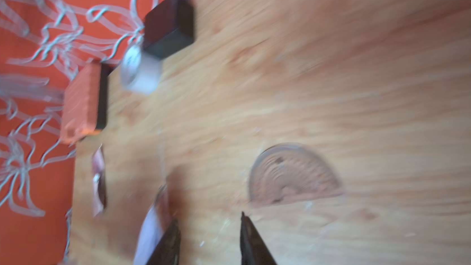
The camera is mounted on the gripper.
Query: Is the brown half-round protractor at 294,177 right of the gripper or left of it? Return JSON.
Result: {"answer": "right"}
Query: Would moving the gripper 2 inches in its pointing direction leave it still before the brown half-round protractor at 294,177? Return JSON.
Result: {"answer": true}
